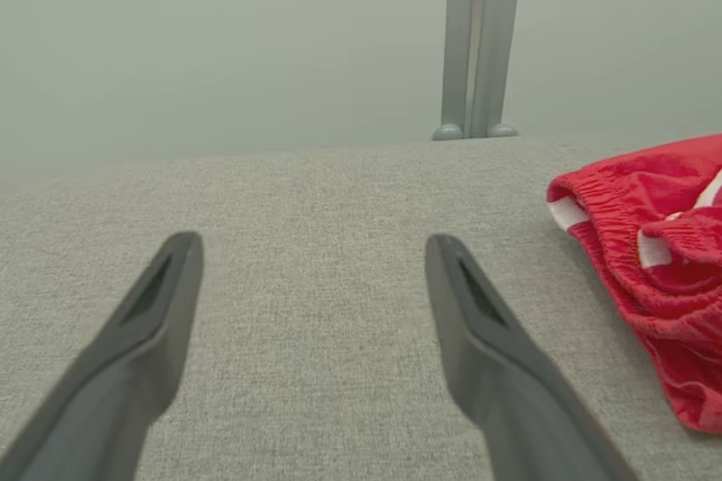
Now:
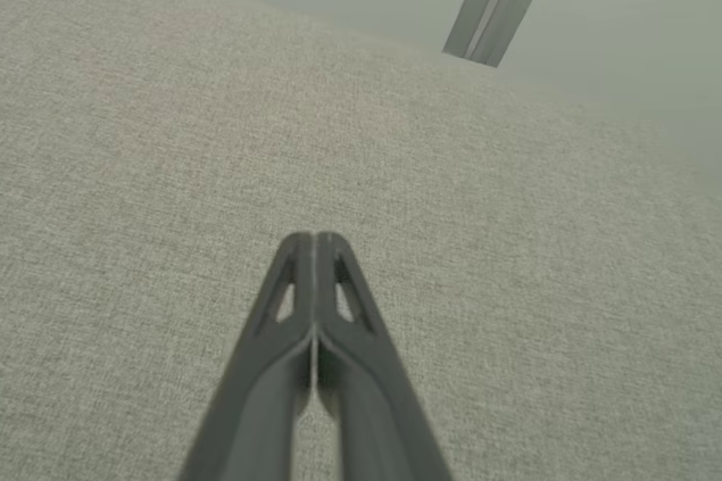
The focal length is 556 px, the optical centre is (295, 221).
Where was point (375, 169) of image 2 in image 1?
[378, 323]
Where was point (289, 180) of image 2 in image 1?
[285, 370]
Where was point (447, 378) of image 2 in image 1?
out of view
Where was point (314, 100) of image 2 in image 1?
[298, 258]
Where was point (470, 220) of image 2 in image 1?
hidden
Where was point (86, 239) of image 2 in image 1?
out of view
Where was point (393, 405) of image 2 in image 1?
on the gripper
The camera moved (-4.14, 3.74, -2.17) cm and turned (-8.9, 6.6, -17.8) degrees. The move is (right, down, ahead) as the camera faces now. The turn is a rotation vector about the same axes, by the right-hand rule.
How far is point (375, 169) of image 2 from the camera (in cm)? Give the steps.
In image 1: (378, 323)
Lens distortion: small
Without the rotation = (378, 323) rotated by (8.9, -6.6, 17.8) degrees = (292, 246)
Parallax in x = 292 − 375 = -83 px
Pixels from centre = 292 − 295 = -3 px
Depth = (focal length × move right − pixels from centre × move ahead) / parallax = (556 × (-4.14) − (-3) × (-2.17)) / (-83) = (-2301.84 − 6.51) / (-83) = -2308.35 / (-83) = 27.8 cm
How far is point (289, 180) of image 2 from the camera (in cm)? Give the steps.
In image 1: (285, 370)
Lens distortion: small
Without the rotation = (285, 370) rotated by (8.9, -6.6, 17.8) degrees = (191, 263)
Parallax in x = 191 − 289 = -98 px
Pixels from centre = 191 − 295 = -104 px
Depth = (focal length × move right − pixels from centre × move ahead) / parallax = (556 × (-4.14) − (-104) × (-2.17)) / (-98) = (-2301.84 − 225.68) / (-98) = -2527.52 / (-98) = 25.8 cm
